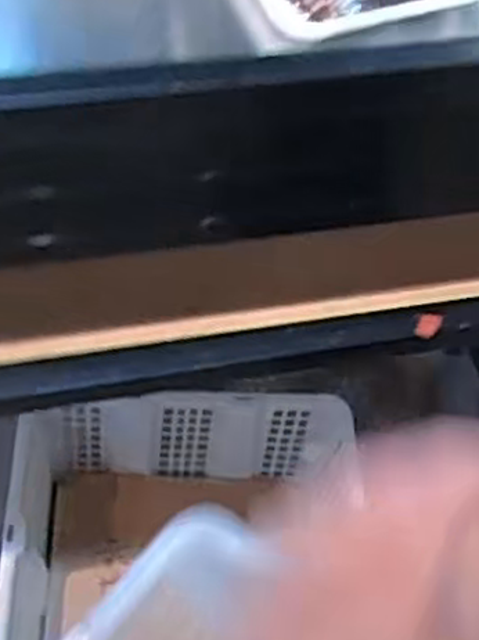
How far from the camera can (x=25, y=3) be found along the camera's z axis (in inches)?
19.43

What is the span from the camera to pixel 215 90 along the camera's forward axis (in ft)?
1.401

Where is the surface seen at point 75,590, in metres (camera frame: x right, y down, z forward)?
(-0.178, 0.291, 1.083)

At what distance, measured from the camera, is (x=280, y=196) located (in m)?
0.505

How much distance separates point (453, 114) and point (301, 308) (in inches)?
7.82

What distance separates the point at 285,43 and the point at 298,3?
20 mm

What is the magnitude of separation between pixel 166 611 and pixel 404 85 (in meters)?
0.294

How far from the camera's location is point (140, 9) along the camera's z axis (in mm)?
502

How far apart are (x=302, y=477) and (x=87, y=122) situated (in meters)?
0.790

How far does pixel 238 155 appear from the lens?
0.470m

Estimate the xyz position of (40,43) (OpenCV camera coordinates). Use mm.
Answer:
(-102, -142, 490)

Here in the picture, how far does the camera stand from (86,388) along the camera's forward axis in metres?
0.594

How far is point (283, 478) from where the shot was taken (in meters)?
1.154

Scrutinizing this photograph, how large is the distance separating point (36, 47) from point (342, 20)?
6.14 inches

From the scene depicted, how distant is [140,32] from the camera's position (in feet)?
1.633

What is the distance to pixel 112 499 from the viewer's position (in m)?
1.142

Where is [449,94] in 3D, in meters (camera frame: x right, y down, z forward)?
(0.101, -0.109, 0.464)
